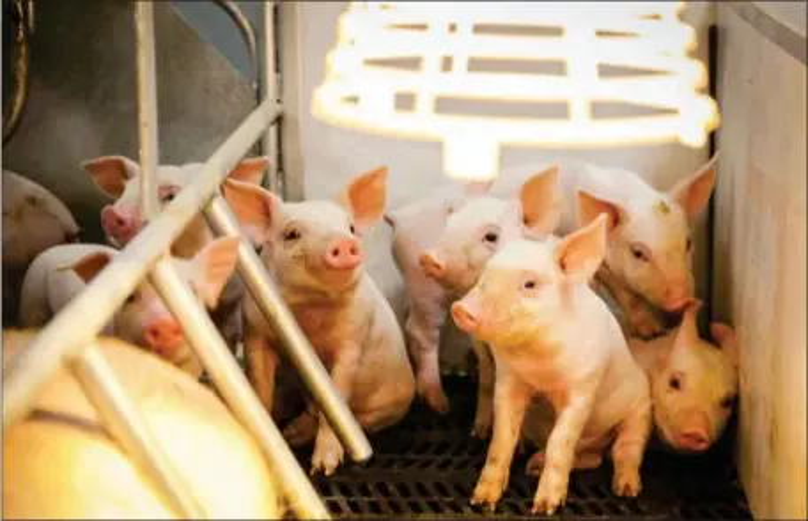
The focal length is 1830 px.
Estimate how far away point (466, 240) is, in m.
2.26
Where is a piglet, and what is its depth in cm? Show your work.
Location: (328, 307)
Edges: (303, 204), (339, 463)
Size in the image = sqrt((339 - 303)**2 + (463 - 204)**2) = 261 px
True size ~ 32.2 cm
Depth = focal length * true size / size in the image = 1830 * 32.2 / 261 = 225.8 cm
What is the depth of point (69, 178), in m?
2.02
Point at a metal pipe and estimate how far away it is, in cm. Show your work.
Location: (291, 334)
Edges: (213, 199), (365, 458)
Size in the image = sqrt((365 - 213)**2 + (458 - 199)**2) = 300 px
True size ~ 35.7 cm
Depth = focal length * true size / size in the image = 1830 * 35.7 / 300 = 217.8 cm
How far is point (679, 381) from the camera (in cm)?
224.5
